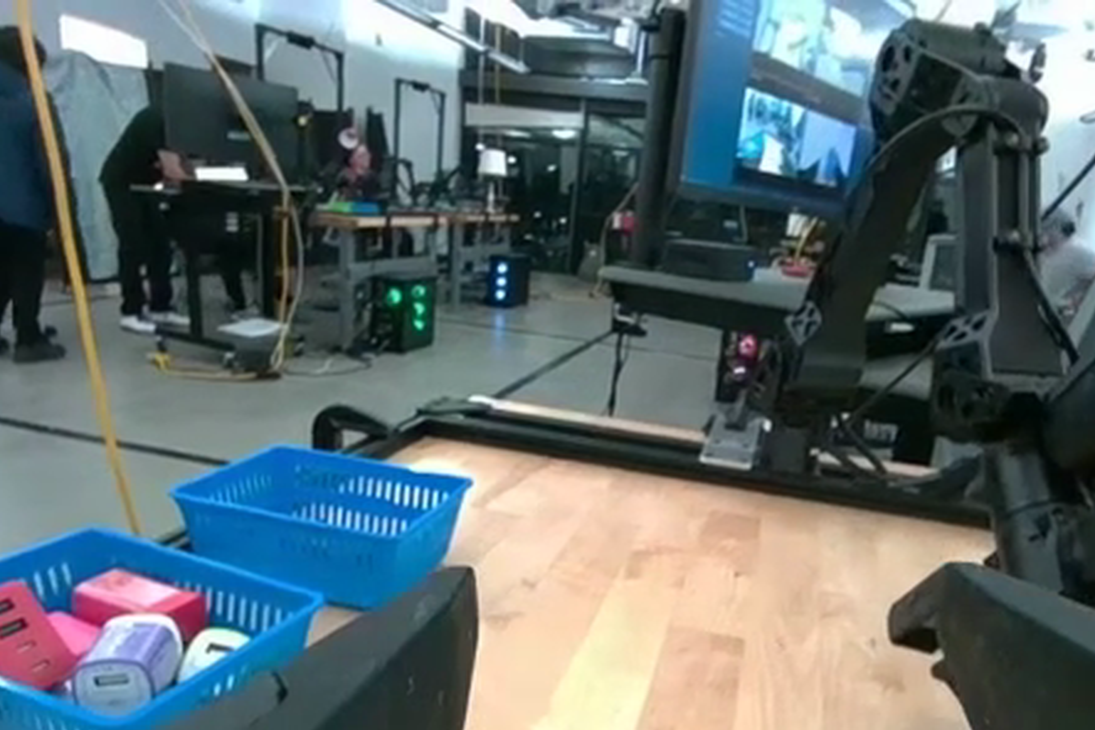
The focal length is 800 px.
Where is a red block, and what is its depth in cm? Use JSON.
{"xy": [117, 593], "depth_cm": 36.9}
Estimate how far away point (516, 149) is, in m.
4.815
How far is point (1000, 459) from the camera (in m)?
0.450
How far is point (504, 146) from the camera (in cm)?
480.4
